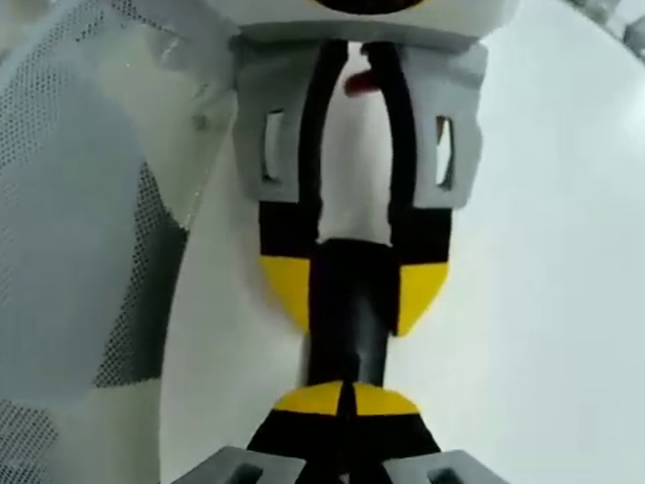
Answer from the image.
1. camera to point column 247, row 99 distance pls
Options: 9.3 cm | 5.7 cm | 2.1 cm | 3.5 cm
9.3 cm
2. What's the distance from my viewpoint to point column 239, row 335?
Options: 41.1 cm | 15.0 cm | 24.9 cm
15.0 cm
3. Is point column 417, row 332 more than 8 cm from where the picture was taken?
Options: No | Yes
Yes
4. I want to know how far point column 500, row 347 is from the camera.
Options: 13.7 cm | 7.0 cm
13.7 cm
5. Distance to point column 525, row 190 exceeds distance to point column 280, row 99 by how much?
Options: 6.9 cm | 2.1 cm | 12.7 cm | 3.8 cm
6.9 cm
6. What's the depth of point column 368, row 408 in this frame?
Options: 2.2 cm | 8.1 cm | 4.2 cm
8.1 cm
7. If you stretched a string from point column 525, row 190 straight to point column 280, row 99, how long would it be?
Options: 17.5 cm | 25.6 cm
17.5 cm
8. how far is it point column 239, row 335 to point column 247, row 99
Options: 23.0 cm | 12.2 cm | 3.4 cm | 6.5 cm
12.2 cm
